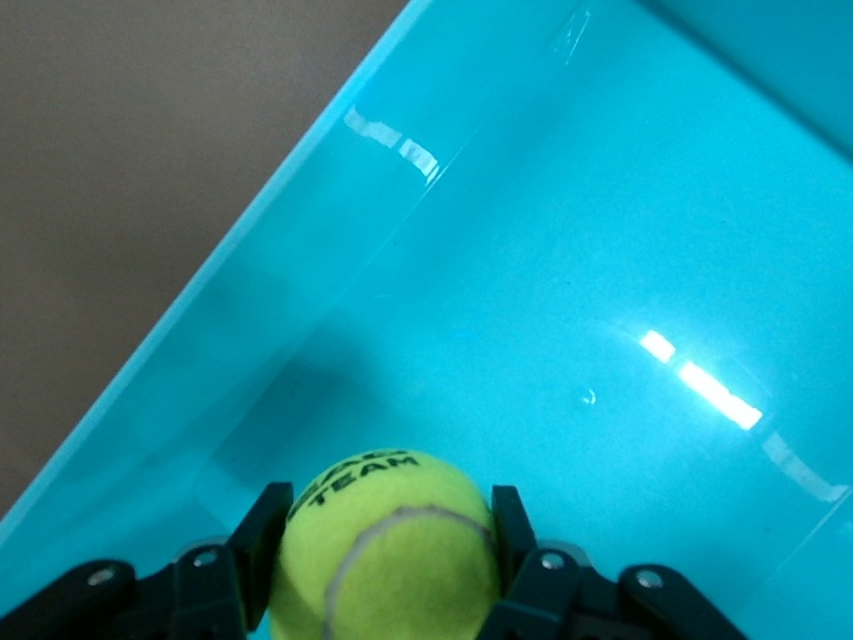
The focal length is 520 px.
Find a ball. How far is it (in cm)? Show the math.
Position in the image: (388, 544)
Opposite edges: (279, 544), (496, 544)
Apparent size = 496 - 279 = 217 px
Actual size ≈ 5.6 cm
Distance = focal length · actual size / apparent size = 520 · 5.6 / 217 = 13.4 cm
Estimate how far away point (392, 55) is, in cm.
13.2
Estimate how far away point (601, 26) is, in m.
0.23
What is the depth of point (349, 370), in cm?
23.6
